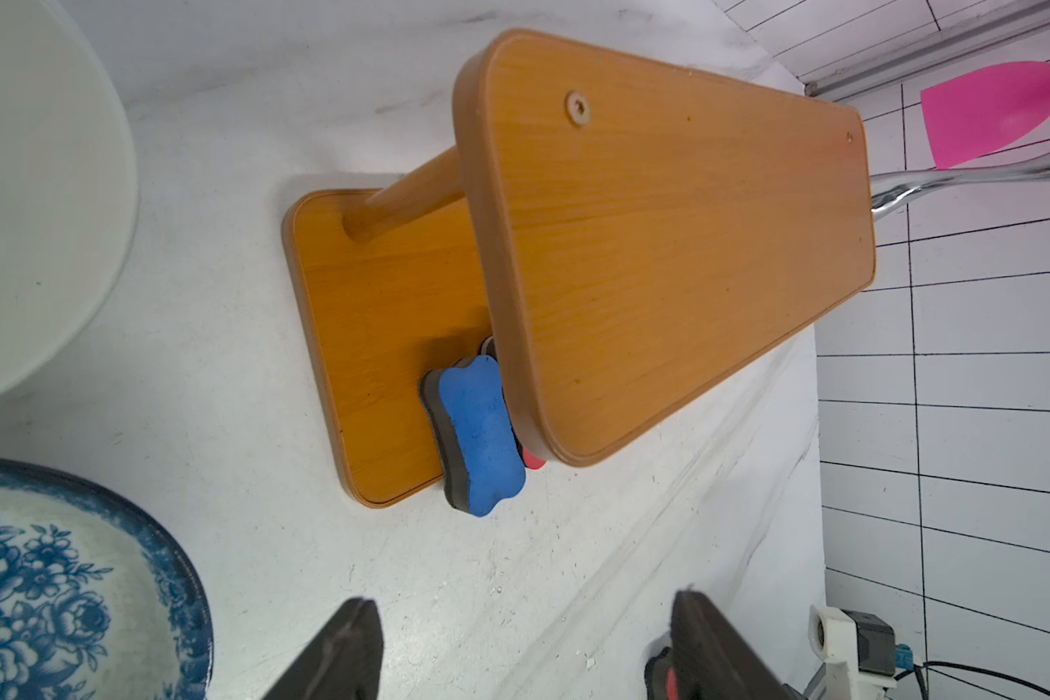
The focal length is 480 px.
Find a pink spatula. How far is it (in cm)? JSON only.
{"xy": [988, 105], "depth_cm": 47.5}
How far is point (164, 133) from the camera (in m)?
0.18
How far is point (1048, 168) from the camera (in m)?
0.40
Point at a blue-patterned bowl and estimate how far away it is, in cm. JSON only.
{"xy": [8, 619], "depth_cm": 14.3}
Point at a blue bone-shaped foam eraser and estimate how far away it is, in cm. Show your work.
Position in the image: (462, 393)
Edge pixels: (455, 365), (492, 508)
Size in the image = √((492 − 455)² + (508 − 365)²) = 148 px
Real size ≈ 6.9 cm
Depth = focal length × real size ÷ size in the image = 480 × 6.9 ÷ 148 = 22.4 cm
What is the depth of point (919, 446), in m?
0.60
